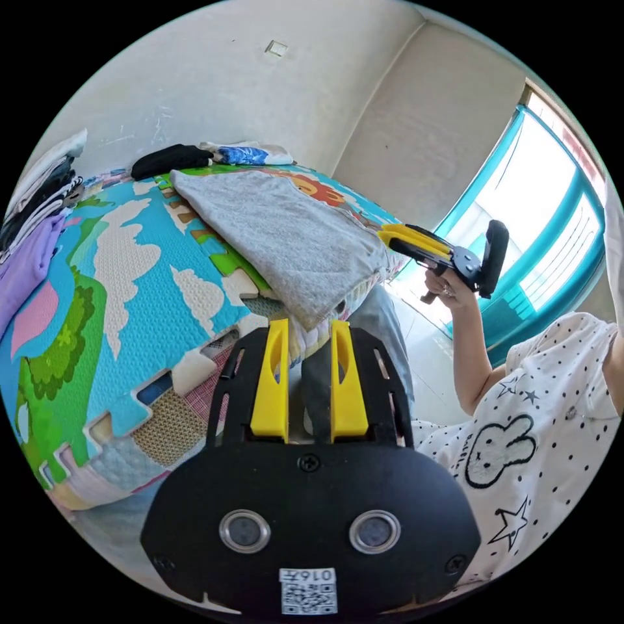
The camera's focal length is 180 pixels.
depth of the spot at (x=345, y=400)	7 cm.
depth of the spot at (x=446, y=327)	178 cm.
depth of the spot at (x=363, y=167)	132 cm.
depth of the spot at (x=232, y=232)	24 cm.
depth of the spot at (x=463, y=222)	120 cm.
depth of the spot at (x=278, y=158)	67 cm.
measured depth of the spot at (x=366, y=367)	8 cm.
